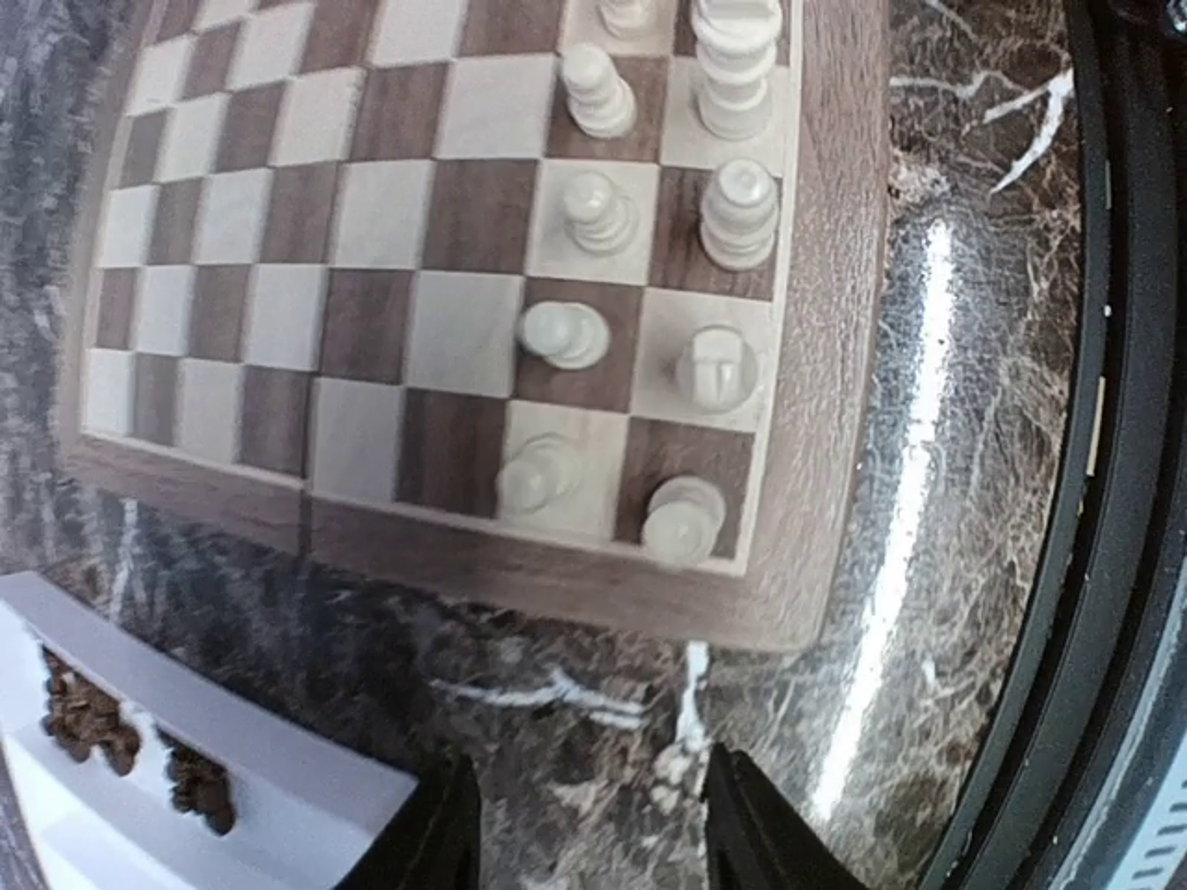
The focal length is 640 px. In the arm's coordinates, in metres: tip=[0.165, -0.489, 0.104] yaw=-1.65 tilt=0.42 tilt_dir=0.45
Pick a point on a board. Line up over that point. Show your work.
Board: at (327, 236)
Going straight down, the gripper lands at: (646, 648)
Gap right in the picture ≈ -0.087 m
Gap up in the picture ≈ 0.110 m
Picture right, in the arm's axes = (cos(yaw), sin(yaw)) = (cos(-1.65), sin(-1.65)) = (-0.079, -0.997)
Picture up, in the arm's axes = (-sin(yaw), cos(yaw)) = (0.997, -0.079)
Move = gap right × picture right + gap up × picture up = -0.087 × (-0.079, -0.997) + 0.110 × (0.997, -0.079) = (0.117, 0.078) m
Goal = tip + move = (0.165, -0.489) + (0.117, 0.078) = (0.282, -0.411) m
Length of the move = √(0.117² + 0.078²) = 0.141 m
Already lined up (within 0.02 m)? 0.141 ≥ 0.02, so no
